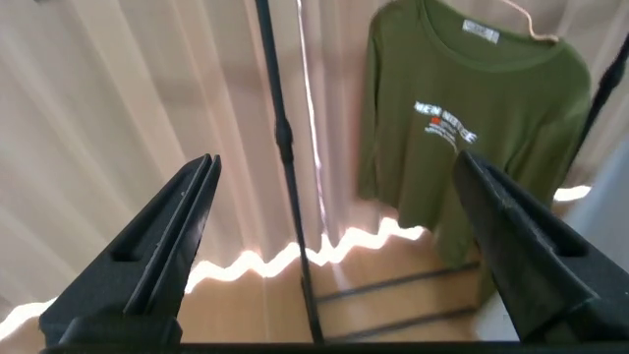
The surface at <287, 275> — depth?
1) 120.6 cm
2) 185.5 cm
1) 120.6 cm
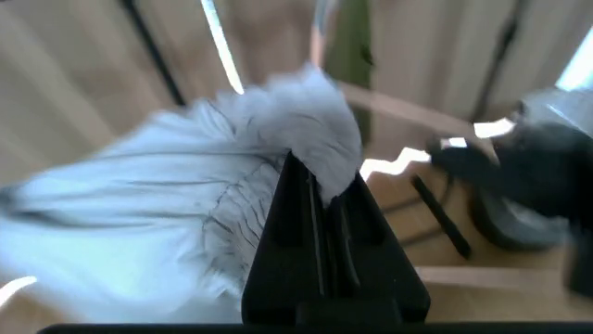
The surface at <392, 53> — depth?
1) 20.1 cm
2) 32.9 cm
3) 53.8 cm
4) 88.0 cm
4) 88.0 cm
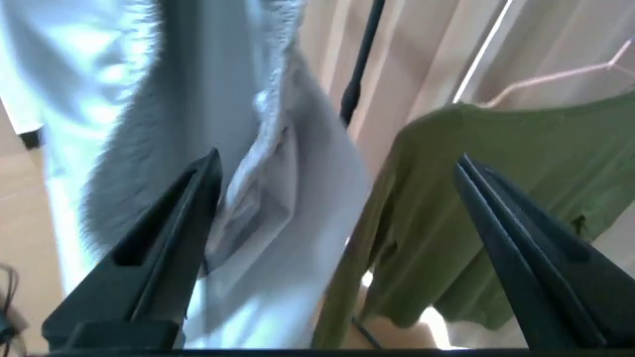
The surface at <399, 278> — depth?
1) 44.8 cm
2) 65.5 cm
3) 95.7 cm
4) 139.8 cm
2) 65.5 cm
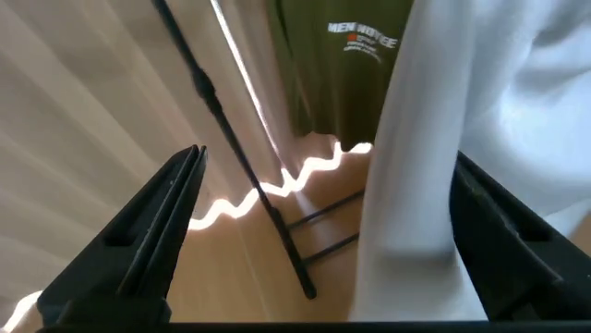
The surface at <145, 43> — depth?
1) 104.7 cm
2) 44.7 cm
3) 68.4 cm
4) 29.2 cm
3) 68.4 cm
